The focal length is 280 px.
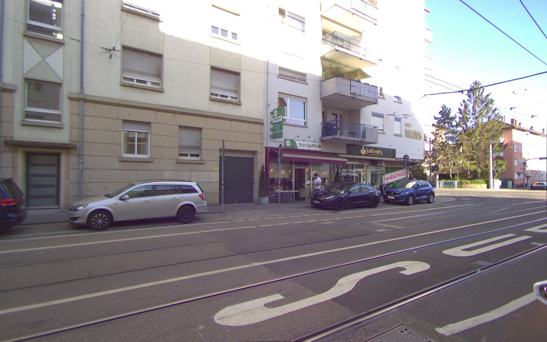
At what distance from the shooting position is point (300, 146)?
59.6 ft

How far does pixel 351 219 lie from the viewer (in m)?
10.0

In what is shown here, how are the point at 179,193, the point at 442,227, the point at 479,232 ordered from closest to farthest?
the point at 479,232 → the point at 442,227 → the point at 179,193

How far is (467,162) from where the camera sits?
52436mm

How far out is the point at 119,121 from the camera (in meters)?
12.5

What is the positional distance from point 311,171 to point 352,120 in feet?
18.3

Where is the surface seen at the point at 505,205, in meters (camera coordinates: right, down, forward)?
(12.44, 1.67, 15.17)

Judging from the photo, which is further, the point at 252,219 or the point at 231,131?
the point at 231,131

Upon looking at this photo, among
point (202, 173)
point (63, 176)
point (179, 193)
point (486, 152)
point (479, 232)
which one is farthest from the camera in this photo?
point (486, 152)

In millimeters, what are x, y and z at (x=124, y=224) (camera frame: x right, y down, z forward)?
(-5003, 1641, 9302)

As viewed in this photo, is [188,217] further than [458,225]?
Yes

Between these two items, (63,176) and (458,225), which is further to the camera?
(63,176)

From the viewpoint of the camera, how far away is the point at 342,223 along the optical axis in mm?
9248

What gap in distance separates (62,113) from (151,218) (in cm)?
568

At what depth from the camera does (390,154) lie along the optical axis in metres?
23.5

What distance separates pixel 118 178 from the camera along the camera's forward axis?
40.9ft

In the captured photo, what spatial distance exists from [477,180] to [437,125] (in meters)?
12.5

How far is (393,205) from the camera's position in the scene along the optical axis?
16.1m

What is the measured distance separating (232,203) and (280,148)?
15.0ft

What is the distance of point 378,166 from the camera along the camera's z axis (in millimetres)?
25251

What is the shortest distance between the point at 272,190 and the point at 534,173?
258ft

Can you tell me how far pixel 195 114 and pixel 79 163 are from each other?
18.0 ft

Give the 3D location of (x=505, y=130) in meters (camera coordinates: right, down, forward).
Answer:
(47.74, -8.58, 58.26)
